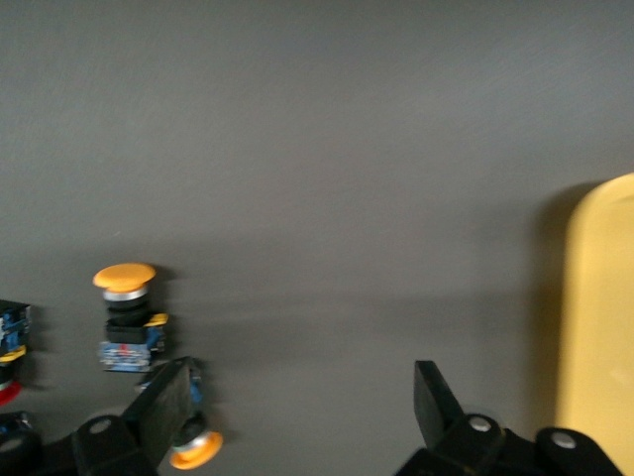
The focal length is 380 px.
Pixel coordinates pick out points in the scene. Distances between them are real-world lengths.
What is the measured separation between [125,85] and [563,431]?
30.4 cm

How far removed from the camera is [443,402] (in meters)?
0.116

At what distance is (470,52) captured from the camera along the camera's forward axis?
10.17 inches

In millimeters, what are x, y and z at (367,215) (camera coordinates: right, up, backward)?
(35, 18, -285)

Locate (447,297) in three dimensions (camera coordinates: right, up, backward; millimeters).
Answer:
(99, -45, -298)

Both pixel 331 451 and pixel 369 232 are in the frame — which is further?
pixel 331 451

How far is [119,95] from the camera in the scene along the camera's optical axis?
0.267m

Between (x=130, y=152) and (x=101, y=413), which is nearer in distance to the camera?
(x=130, y=152)

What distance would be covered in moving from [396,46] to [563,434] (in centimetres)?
24.3

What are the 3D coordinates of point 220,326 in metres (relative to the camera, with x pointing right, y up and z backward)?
(-0.080, -0.070, -0.307)

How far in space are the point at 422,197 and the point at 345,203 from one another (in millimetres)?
57

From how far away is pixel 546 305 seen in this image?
0.976 ft

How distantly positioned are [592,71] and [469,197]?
0.382 ft

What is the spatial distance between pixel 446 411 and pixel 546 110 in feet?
0.789

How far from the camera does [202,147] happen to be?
0.275m

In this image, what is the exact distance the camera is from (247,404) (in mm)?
322

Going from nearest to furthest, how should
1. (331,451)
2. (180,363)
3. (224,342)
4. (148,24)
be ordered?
1. (180,363)
2. (148,24)
3. (224,342)
4. (331,451)

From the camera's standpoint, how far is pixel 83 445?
0.322ft

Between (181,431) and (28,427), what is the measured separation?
0.463ft

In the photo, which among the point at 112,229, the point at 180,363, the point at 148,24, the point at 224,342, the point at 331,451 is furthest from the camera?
the point at 331,451

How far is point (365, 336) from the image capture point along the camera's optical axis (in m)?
0.306

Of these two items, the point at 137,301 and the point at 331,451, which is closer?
the point at 137,301

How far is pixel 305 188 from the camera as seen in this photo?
0.921 ft
